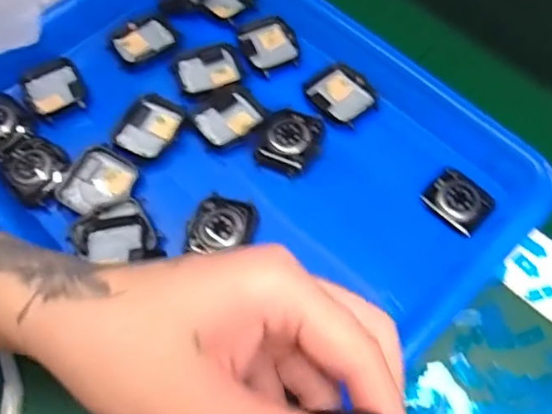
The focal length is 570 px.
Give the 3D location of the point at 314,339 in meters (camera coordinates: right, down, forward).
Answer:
(0.013, 0.043, 0.182)

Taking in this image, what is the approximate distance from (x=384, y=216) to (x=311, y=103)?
0.090m

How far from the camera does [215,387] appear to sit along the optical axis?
0.183 meters

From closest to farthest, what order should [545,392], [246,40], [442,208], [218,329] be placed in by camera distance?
[218,329] → [545,392] → [442,208] → [246,40]

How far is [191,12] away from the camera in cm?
41.5

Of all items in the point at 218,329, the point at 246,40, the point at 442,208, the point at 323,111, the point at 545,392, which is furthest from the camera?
the point at 246,40

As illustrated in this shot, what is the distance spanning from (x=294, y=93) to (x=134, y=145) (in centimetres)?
10.8

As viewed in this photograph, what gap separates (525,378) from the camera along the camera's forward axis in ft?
0.945

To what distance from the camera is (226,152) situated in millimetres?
361

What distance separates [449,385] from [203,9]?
0.985ft

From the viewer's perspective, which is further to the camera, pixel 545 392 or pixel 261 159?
pixel 261 159

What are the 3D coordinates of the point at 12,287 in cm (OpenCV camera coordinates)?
(-9.0, 2.8, 20.2)

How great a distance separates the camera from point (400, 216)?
33.8cm

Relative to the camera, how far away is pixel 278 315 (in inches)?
7.13

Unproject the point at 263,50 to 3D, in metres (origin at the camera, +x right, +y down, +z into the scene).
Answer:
(-0.009, -0.111, 0.401)

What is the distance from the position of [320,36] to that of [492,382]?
0.248 meters

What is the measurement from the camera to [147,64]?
395 mm

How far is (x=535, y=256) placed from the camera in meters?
0.319

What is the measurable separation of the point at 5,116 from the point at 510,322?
33.6cm

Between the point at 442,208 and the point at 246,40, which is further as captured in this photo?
the point at 246,40

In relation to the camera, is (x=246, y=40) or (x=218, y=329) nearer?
(x=218, y=329)

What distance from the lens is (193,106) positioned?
1.230ft
